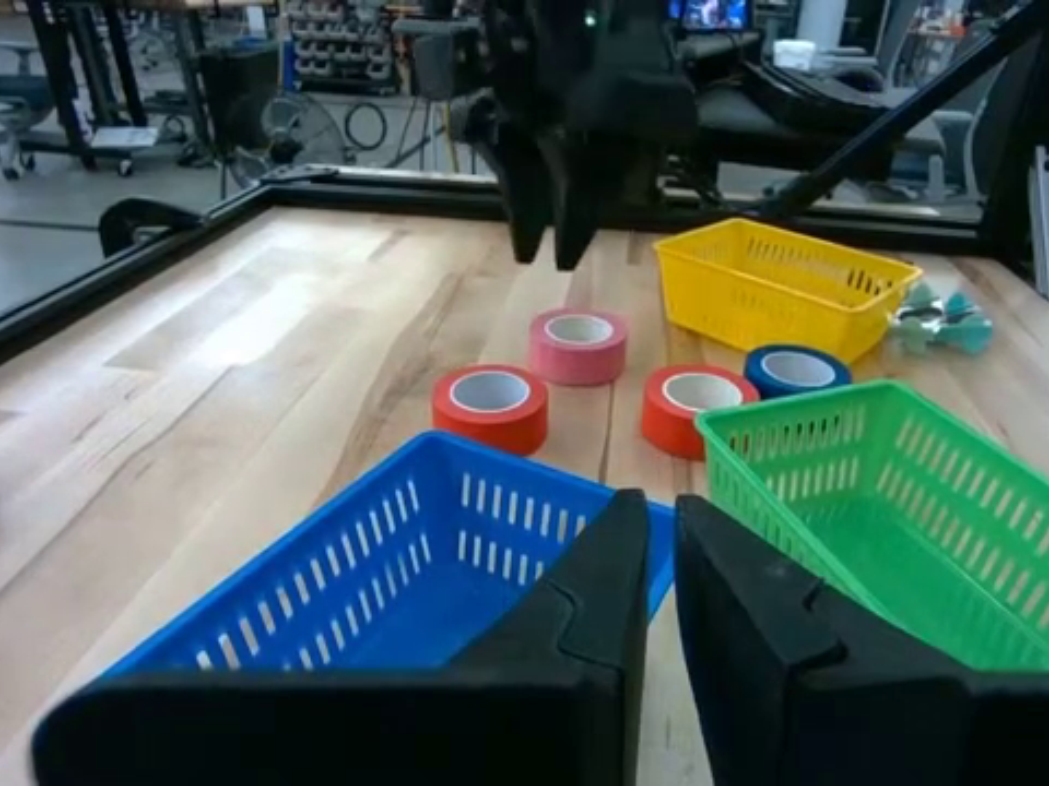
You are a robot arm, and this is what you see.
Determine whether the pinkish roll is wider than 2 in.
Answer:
yes
